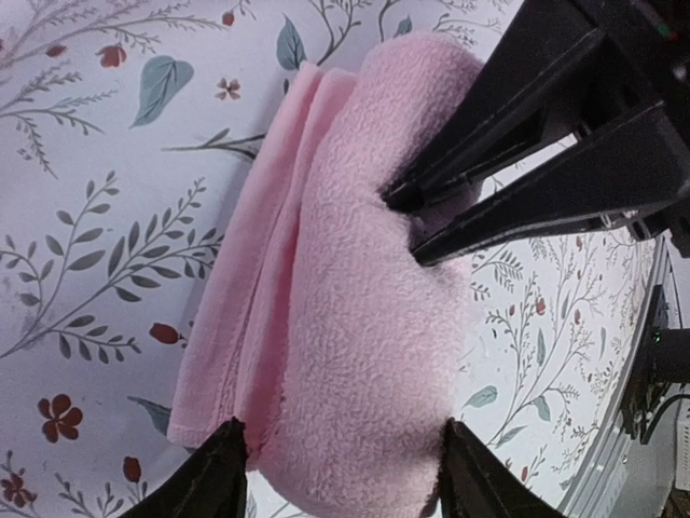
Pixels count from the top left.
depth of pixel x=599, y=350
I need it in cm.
24.7
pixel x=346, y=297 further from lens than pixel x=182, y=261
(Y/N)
N.
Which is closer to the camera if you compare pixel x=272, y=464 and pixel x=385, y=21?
pixel x=272, y=464
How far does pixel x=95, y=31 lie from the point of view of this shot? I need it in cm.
10.3
